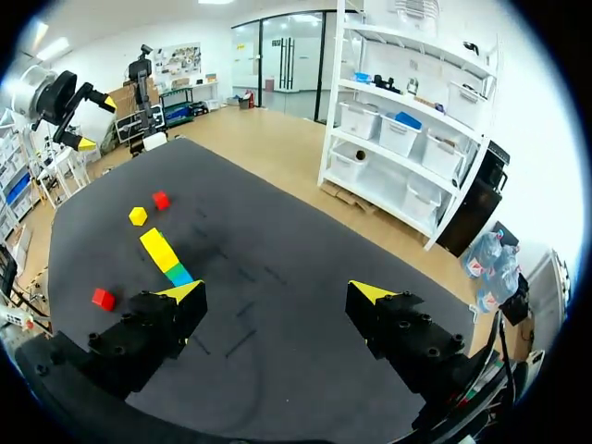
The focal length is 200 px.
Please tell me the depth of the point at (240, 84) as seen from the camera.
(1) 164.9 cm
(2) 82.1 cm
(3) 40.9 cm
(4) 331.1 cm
(4) 331.1 cm
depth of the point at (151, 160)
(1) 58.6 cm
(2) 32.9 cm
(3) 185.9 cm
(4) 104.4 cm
(1) 58.6 cm
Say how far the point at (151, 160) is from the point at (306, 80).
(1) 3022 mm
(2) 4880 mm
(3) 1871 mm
(1) 3022 mm
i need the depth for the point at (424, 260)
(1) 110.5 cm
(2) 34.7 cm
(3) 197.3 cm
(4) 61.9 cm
(1) 110.5 cm
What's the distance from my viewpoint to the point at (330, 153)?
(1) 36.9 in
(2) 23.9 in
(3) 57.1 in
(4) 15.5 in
(3) 57.1 in
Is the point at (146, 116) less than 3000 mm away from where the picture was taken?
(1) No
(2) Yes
(2) Yes
